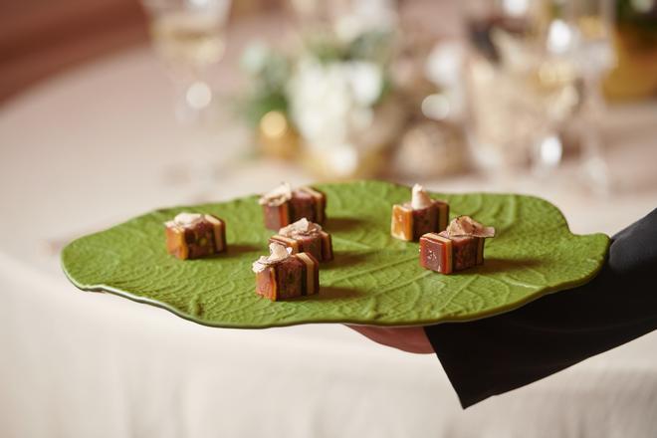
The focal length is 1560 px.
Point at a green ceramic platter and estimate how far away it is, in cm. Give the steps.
Location: (356, 265)
Edge pixels: (66, 273), (603, 257)
Span in pixels = √((603 - 66)² + (273 - 257)²) = 537 px
Real span ≈ 35.0 cm
Distance = focal length · real span / span in pixels = 1560 · 35.0 / 537 = 101.7 cm
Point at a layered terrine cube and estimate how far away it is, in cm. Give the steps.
Location: (454, 247)
Edge pixels: (420, 261), (494, 231)
Span in pixels = √((494 - 420)² + (261 - 231)²) = 80 px
Real span ≈ 5.1 cm
Distance = focal length · real span / span in pixels = 1560 · 5.1 / 80 = 99.4 cm
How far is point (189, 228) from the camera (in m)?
1.035
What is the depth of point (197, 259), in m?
1.045
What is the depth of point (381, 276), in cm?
100.5
